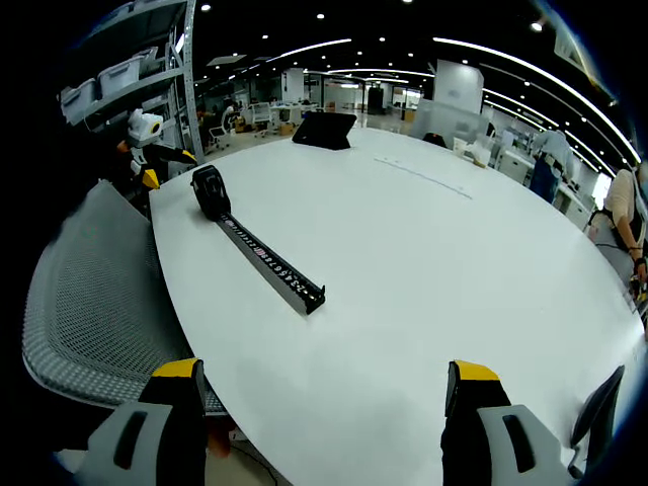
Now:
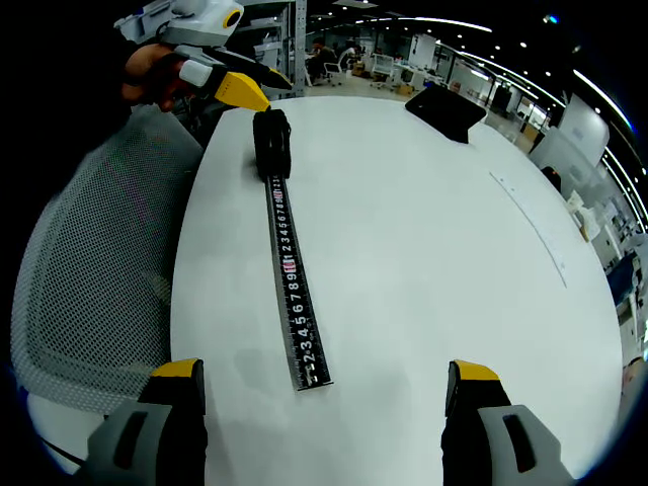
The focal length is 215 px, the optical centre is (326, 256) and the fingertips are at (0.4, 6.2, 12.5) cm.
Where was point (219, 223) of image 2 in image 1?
[193, 256]
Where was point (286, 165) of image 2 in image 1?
[227, 205]
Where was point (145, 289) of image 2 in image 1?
[150, 315]
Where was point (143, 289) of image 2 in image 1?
[149, 314]
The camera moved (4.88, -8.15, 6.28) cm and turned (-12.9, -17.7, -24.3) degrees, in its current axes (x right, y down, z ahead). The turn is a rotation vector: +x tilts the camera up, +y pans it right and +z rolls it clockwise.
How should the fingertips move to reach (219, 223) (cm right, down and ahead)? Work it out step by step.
Match in image 1: (193, 256)
Lens distortion: too large to triangulate
Depth: about 21.7 cm
Right of the camera: about -11.9 cm
Down from the camera: about -3.7 cm
From the fingertips = (right, down, depth) - fingertips = (-11.9, -3.7, 21.7) - (0.4, 6.2, 12.5) = (-12.3, -9.9, 9.2) cm
Between the fingers? no
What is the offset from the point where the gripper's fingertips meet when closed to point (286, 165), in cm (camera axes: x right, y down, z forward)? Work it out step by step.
Match in image 1: (227, 205)
Lens distortion: too large to triangulate
Depth: about 25.1 cm
Right of the camera: about -5.1 cm
Down from the camera: about -11.5 cm
From the fingertips = (right, down, depth) - fingertips = (-5.1, -11.5, 25.1) - (0.4, 6.2, 12.5) = (-5.5, -17.7, 12.6) cm
Between the fingers? no
